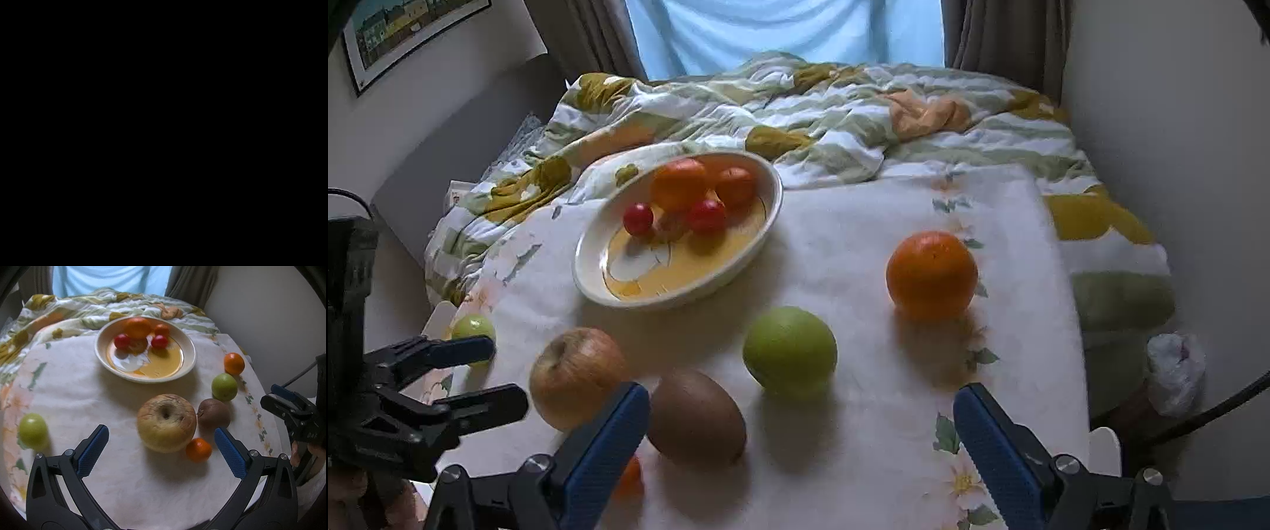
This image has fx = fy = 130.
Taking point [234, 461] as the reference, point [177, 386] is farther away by 0.158 meters.
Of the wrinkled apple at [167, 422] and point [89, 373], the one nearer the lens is the wrinkled apple at [167, 422].
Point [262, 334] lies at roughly 0.592 meters from the camera.
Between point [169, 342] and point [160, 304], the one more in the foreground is point [169, 342].
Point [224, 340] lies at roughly 0.370 meters from the camera.
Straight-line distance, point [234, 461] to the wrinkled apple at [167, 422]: 0.076 meters.
